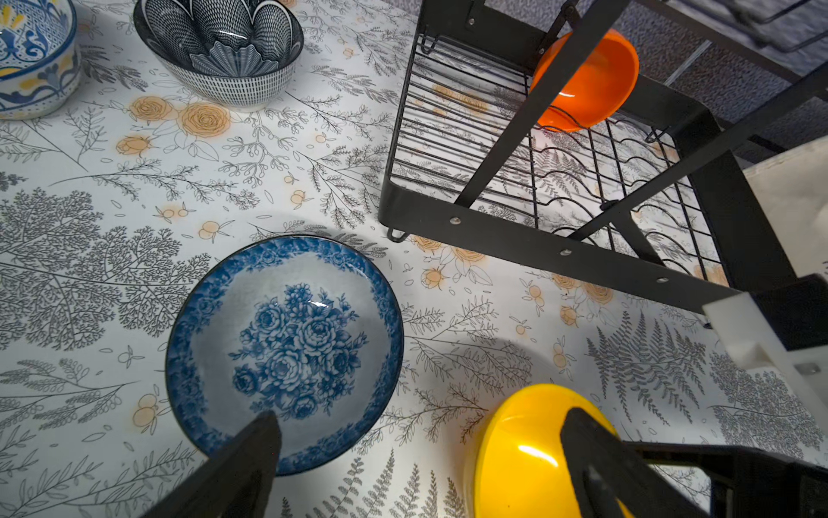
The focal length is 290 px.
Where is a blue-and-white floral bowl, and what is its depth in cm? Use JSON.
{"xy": [286, 337], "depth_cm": 19.9}
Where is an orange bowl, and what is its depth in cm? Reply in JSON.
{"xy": [599, 87], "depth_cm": 34.4}
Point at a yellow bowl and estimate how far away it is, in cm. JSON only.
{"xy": [522, 473], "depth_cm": 20.5}
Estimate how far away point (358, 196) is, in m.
0.270
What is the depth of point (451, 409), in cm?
21.8
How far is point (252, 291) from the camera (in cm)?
18.5
